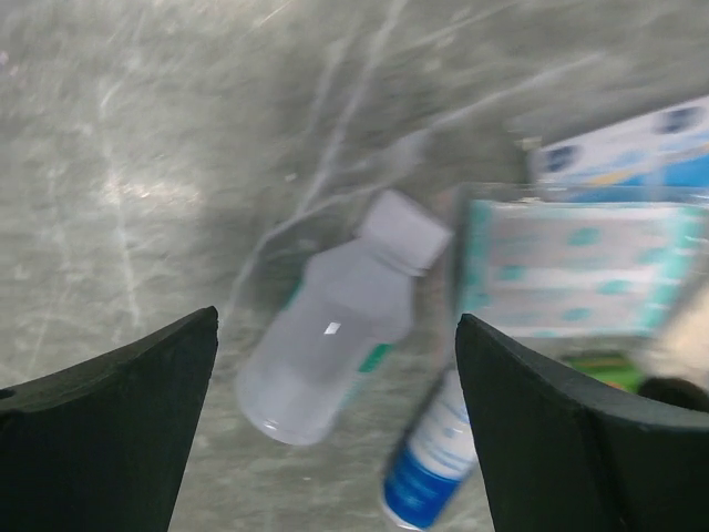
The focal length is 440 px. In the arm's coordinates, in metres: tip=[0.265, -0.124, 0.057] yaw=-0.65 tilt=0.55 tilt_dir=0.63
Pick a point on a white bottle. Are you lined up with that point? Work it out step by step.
White bottle: pixel (327, 361)
Going straight down, the gripper lands at: (335, 318)
Error right in the picture: about -0.003 m
Error up in the picture: about -0.017 m
Picture right, in the arm's axes = (cos(yaw), sin(yaw)) = (cos(-0.65), sin(-0.65)) = (0.796, -0.605)
Picture up, in the arm's axes = (-sin(yaw), cos(yaw)) = (0.605, 0.796)
Move = error right * picture right + error up * picture up = -0.003 * (0.796, -0.605) + (-0.017) * (0.605, 0.796) = (-0.013, -0.012) m
New position = tip + move = (0.265, -0.124) + (-0.013, -0.012) = (0.252, -0.136) m
Distance to move = sqrt((-0.013)^2 + (-0.012)^2) = 0.018 m
Lined up (within 0.02 m)? 0.018 < 0.02, so yes
